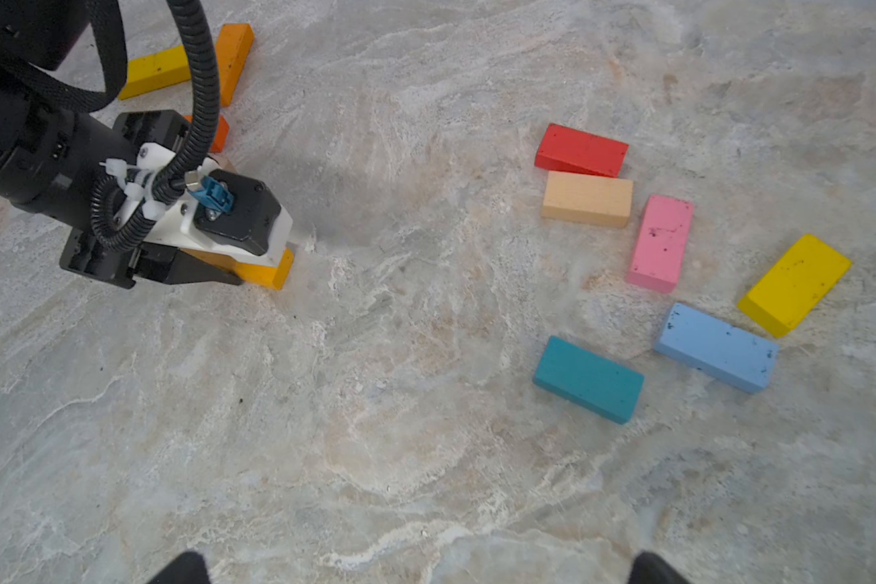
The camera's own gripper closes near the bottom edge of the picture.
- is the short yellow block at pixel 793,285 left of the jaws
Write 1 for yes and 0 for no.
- 0
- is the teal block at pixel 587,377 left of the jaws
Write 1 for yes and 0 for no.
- 0
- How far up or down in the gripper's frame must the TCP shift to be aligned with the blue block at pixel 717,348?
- 0.046 m down
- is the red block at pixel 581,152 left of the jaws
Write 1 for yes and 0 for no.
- 0
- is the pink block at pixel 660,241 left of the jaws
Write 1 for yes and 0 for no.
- 0
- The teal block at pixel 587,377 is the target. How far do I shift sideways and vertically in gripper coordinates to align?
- 0.101 m right / 0.064 m down
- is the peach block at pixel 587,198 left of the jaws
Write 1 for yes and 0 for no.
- 0
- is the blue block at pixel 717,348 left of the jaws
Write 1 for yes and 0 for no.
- 0
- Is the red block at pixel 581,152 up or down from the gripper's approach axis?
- up
